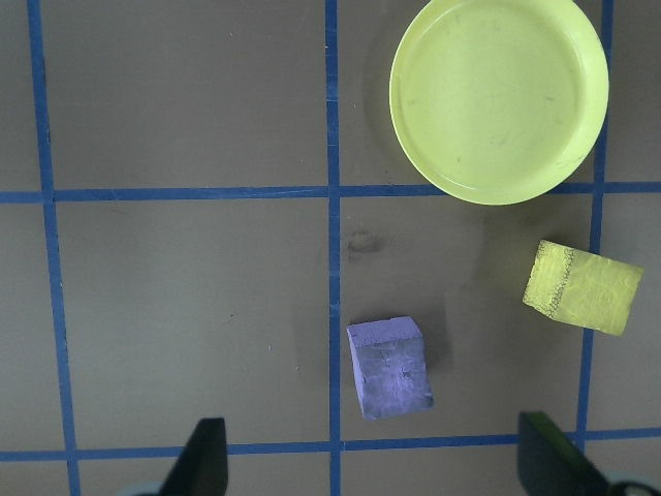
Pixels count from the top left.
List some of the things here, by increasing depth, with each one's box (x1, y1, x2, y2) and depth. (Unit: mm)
- yellow block: [523, 240, 643, 336]; 374 mm
- purple block: [347, 317, 434, 420]; 379 mm
- yellow-green plate: [389, 0, 608, 205]; 406 mm

